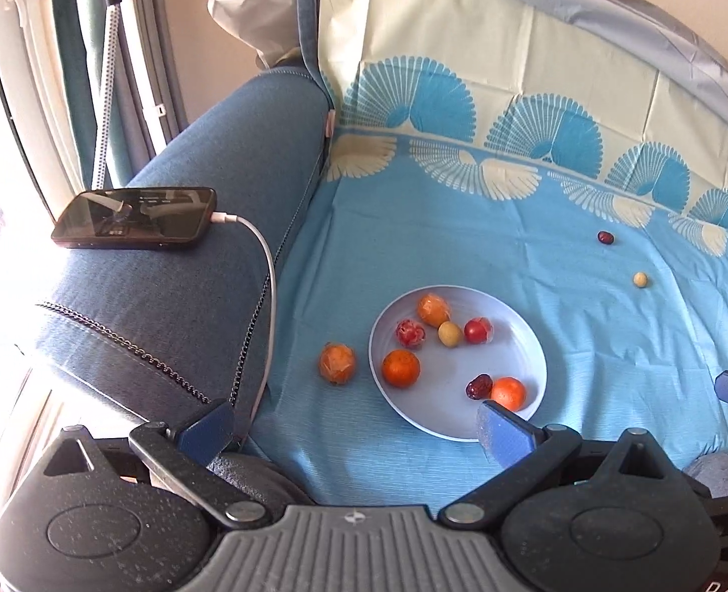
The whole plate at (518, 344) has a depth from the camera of 40.5 cm.
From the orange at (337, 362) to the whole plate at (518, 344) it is 21.2 cm.
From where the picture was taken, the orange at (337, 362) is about 35.7 cm away.
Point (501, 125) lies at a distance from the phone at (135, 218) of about 65.9 cm.
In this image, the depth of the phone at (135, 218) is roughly 28.0 cm.
